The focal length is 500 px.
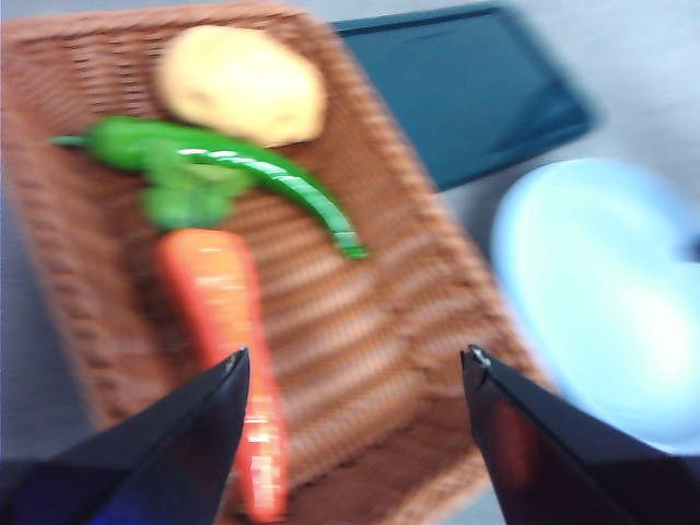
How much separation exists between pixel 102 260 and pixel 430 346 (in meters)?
0.182

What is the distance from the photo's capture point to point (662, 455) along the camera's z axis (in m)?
0.068

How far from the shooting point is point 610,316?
0.372 metres

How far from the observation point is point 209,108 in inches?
10.68

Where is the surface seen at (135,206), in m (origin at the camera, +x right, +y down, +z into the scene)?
(-0.126, -0.032, 0.282)

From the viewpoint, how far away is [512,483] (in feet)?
0.177

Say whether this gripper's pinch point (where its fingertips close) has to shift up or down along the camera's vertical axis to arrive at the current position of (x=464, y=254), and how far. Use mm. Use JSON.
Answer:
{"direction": "up", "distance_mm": 32}

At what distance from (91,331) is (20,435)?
78 mm

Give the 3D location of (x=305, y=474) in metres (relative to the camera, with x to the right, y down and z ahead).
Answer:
(-0.007, 0.028, 0.066)

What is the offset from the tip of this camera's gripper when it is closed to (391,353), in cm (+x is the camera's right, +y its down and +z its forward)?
(2.0, 2.8, 16.7)

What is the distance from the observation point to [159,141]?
0.270 metres

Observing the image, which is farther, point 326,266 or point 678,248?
point 678,248

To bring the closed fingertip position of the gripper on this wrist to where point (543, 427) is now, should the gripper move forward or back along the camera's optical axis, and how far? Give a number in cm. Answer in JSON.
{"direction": "back", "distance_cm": 5.5}

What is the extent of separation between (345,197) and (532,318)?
15.5 centimetres

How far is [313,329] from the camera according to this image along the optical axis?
11.32 inches

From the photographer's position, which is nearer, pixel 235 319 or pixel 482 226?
pixel 235 319

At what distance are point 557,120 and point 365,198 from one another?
0.239 m

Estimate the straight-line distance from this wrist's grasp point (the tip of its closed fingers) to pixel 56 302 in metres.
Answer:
0.142

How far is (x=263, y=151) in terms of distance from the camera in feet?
0.962

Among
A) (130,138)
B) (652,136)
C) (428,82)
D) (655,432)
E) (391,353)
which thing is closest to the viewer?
(130,138)

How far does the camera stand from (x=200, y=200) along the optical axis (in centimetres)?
26.5

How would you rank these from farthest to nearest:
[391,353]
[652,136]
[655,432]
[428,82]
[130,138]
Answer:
1. [652,136]
2. [428,82]
3. [655,432]
4. [391,353]
5. [130,138]

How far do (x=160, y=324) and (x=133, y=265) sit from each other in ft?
0.118

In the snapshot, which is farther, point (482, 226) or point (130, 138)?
point (482, 226)

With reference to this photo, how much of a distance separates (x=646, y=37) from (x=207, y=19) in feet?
1.701

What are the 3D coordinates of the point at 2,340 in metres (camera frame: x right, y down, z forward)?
(-0.174, 0.038, 0.243)

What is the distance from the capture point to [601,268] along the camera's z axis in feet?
1.275
